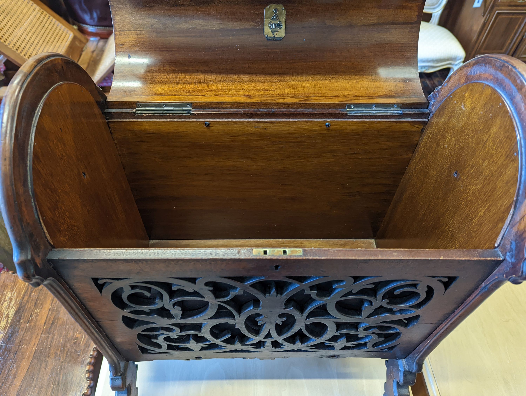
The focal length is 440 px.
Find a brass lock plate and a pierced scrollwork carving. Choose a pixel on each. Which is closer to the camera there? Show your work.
Brass lock plate: pixel (274, 22), depth ≈ 59.2 cm
Pierced scrollwork carving: pixel (269, 313), depth ≈ 49.6 cm
Compare the depths: 49.6 < 59.2
Answer: pierced scrollwork carving
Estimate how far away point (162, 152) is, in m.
0.645
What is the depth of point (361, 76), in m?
0.621
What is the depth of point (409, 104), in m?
0.613
